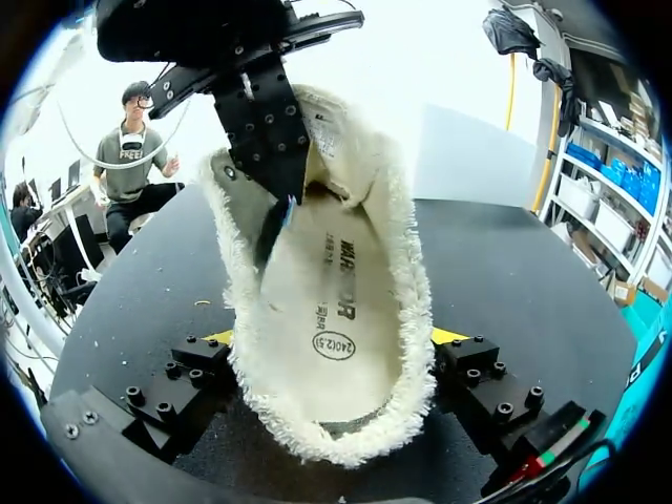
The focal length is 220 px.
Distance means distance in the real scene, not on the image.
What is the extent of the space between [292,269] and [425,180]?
0.264 m

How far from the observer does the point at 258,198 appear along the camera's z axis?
4.65 inches

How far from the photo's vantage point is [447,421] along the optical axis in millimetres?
76

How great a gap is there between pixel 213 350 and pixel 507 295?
211 mm

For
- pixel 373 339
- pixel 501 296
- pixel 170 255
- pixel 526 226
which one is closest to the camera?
pixel 373 339

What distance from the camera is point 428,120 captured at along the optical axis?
0.237 metres

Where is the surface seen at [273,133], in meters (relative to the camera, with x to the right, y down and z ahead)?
(-0.033, -0.059, 0.100)

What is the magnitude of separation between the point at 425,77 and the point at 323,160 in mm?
1480

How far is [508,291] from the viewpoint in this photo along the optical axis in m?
0.153

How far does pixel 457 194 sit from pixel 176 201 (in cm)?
45.0

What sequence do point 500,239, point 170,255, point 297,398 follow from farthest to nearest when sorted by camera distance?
point 500,239, point 170,255, point 297,398

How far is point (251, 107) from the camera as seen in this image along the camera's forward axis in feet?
0.298

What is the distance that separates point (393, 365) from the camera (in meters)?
0.077

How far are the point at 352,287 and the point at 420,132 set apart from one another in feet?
0.818

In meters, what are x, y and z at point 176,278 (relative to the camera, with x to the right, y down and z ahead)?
(-0.133, 0.025, 0.148)

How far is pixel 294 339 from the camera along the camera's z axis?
0.080m

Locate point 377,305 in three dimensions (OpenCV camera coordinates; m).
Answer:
(0.018, 0.025, 0.097)

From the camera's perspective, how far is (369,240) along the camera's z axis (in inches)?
4.84

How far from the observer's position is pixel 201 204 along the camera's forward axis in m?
0.266

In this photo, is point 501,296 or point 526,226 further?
point 526,226

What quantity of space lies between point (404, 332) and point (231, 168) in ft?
0.374

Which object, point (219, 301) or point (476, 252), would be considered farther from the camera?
point (476, 252)
